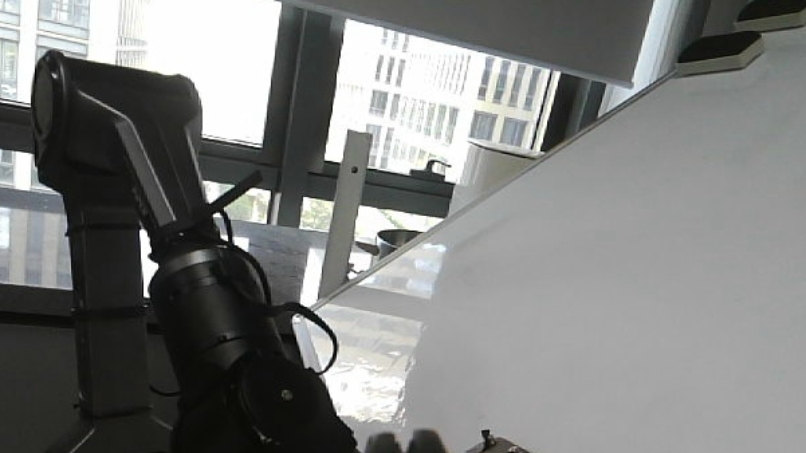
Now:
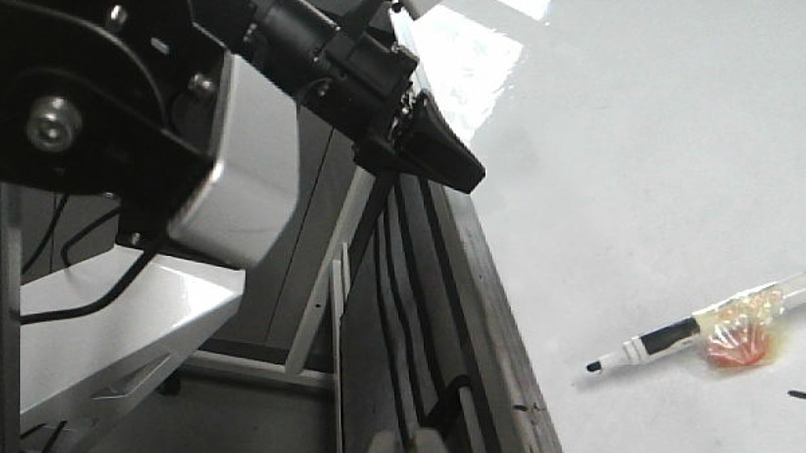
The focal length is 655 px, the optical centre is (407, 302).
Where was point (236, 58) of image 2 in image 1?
moved
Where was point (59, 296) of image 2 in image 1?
out of view
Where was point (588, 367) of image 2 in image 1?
out of view
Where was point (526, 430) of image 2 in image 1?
out of view
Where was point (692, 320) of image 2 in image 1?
out of view
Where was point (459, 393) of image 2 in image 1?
out of view
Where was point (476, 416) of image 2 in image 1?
out of view
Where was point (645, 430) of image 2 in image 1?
out of view
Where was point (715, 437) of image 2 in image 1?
out of view
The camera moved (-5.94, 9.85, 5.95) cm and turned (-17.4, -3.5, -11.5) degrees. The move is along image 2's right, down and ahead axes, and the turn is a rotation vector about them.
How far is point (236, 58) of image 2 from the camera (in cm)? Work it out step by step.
Match in image 1: it moved, so can't triangulate
Depth ≈ 18.7 cm
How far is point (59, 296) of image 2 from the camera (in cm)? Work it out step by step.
Match in image 1: out of view, so can't triangulate
Depth ≈ 47.7 cm
